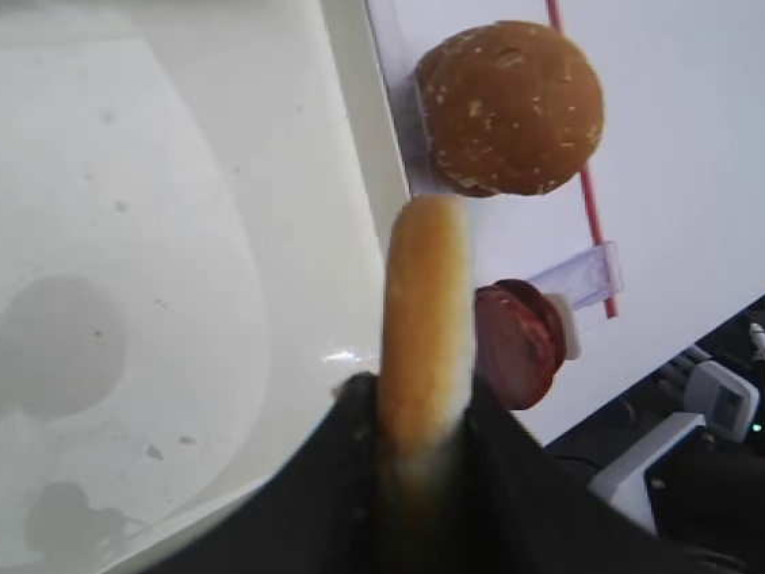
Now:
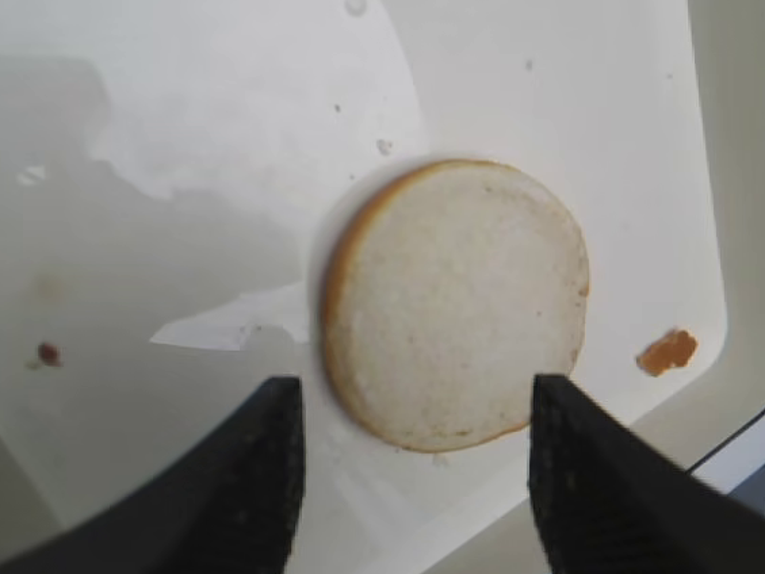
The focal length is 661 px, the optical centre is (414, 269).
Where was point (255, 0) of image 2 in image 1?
[30, 107]
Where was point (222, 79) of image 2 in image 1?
[1, 149]
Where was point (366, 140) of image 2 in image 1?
[106, 201]
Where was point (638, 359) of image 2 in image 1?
[335, 391]
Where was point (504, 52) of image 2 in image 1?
[213, 160]
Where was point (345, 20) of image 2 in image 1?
[95, 126]
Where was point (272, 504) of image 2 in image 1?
on the gripper
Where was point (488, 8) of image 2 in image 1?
[200, 133]
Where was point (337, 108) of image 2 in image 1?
[85, 178]
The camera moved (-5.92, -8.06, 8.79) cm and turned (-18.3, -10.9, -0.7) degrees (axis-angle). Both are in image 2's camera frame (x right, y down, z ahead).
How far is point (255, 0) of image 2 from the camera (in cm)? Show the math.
In image 1: (30, 107)
Lens distortion: small
With the camera's turn undone = (30, 107) rotated by (18.3, 10.9, 0.7) degrees = (148, -121)
Disparity in y = -121 − 0 = -121 px
Pixels from centre = -121 − 269 = -390 px
Depth = (focal length × move down − pixels from centre × move ahead) ÷ disparity = (661 × (-8.06) − (-390) × 8.79) ÷ (-121) = (-5327.66 − (-3428.1)) ÷ (-121) = -1899.56 ÷ (-121) = 15.7 cm
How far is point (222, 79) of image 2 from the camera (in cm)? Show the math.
In image 1: (1, 149)
Lens distortion: small
With the camera's turn undone = (1, 149) rotated by (18.3, 10.9, 0.7) degrees = (127, -71)
Disparity in y = -71 − 79 = -150 px
Pixels from centre = -71 − 269 = -340 px
Depth = (focal length × move down − pixels from centre × move ahead) ÷ disparity = (661 × (-8.06) − (-340) × 8.79) ÷ (-150) = (-5327.66 − (-2988.6)) ÷ (-150) = -2339.06 ÷ (-150) = 15.6 cm
